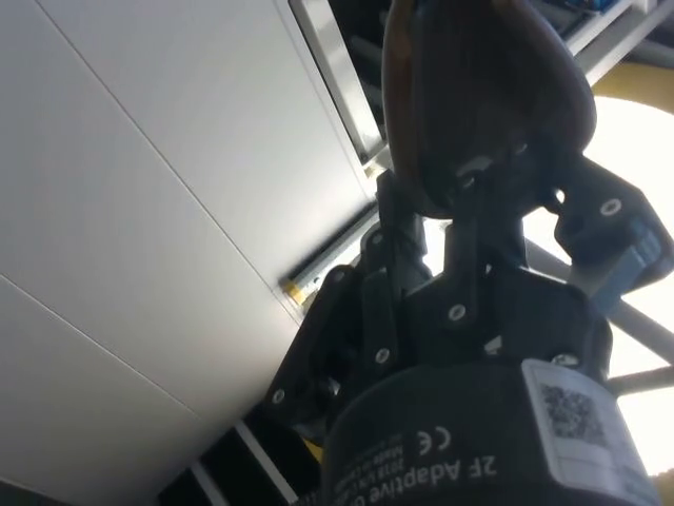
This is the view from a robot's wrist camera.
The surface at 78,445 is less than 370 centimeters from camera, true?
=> yep
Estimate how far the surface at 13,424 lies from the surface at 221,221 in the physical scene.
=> Somewhere around 811 millimeters.
